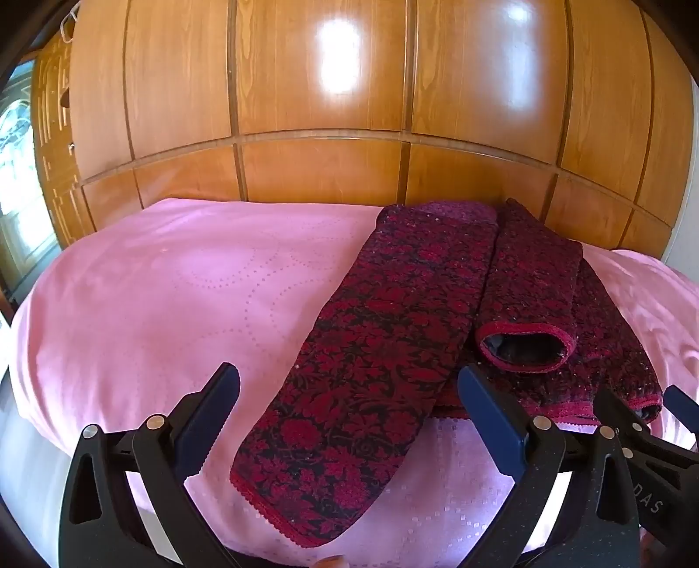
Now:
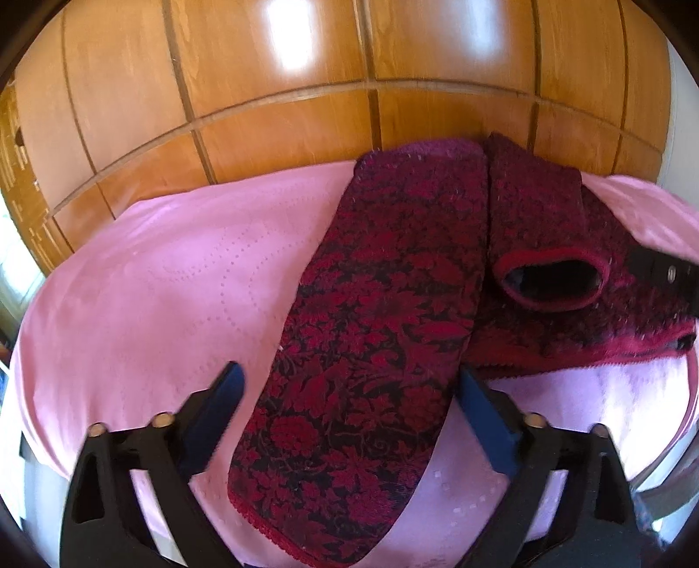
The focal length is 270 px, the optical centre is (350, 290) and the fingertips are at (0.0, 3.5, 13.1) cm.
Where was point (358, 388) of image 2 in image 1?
[356, 406]
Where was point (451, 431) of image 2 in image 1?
[420, 452]
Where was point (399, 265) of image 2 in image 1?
[401, 319]
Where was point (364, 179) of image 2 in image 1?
[385, 234]
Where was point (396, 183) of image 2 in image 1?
[412, 242]
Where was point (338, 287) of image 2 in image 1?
[351, 327]
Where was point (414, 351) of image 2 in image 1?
[401, 386]
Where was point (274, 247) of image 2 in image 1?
[298, 279]
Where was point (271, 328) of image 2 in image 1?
[287, 349]
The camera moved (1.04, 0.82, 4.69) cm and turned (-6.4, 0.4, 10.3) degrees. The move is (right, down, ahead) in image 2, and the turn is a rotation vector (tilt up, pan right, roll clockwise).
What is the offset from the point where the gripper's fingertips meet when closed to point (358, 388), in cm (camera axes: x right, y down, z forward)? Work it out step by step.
Match in image 1: (356, 406)
Lens distortion: too large to triangulate
Depth: about 13.7 cm
Right of the camera: about 0.4 cm
Down from the camera: about 5.2 cm
Offset = (right, down, depth) - fingertips = (0.4, 5.2, 13.7) - (0.0, 3.5, 13.1) = (0.4, 1.7, 0.6) cm
Between the fingers? no
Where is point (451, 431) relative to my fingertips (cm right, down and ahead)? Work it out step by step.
Match in image 1: (420, 452)
Lens distortion: too large to triangulate
Depth: about 14.9 cm
Right of the camera: about 6.6 cm
Down from the camera: about 9.2 cm
Offset = (right, down, depth) - fingertips = (6.6, 9.2, 14.9) - (0.0, 3.5, 13.1) = (6.6, 5.7, 1.8) cm
Between the fingers? no
